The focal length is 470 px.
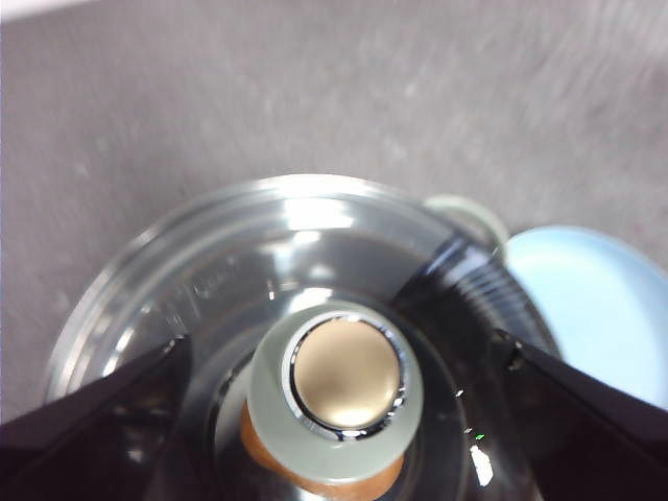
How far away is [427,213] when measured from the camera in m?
0.288

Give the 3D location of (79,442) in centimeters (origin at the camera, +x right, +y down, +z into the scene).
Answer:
(-4.6, 3.4, 8.4)

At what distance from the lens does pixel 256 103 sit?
486 mm

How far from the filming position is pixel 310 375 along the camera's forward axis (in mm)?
174

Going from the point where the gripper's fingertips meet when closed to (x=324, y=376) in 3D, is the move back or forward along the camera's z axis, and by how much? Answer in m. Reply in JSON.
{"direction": "forward", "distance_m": 0.041}

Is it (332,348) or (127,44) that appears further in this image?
(127,44)

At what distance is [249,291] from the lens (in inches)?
10.70

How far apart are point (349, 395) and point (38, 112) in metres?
0.443

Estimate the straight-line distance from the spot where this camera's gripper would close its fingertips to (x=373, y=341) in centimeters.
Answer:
5.2

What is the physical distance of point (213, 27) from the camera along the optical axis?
53.4cm

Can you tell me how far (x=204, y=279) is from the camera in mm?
260

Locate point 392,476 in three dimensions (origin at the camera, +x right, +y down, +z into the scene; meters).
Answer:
(0.021, 0.094, 0.198)

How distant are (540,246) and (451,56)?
0.859ft

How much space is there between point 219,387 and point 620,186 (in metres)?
0.444

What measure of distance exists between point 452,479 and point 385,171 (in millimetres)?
288

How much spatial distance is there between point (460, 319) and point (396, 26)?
42.8 cm

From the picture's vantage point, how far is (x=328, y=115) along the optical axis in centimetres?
49.0

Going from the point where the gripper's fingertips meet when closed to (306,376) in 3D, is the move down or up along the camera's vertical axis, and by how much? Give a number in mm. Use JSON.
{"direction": "down", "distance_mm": 19}

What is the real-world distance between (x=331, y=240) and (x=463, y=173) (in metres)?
0.240

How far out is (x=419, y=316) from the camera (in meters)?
0.286

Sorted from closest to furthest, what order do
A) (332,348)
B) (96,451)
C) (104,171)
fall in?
(96,451) < (332,348) < (104,171)

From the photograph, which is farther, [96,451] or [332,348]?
[332,348]

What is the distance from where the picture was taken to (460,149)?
1.603 ft

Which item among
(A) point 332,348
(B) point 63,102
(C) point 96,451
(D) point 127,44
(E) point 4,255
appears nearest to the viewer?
(C) point 96,451

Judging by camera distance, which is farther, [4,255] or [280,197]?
[4,255]

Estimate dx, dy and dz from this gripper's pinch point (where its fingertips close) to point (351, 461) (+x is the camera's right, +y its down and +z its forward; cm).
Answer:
(0.4, 5.2, 4.4)

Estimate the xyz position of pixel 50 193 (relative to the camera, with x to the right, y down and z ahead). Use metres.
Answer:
(-0.251, -0.050, 0.411)
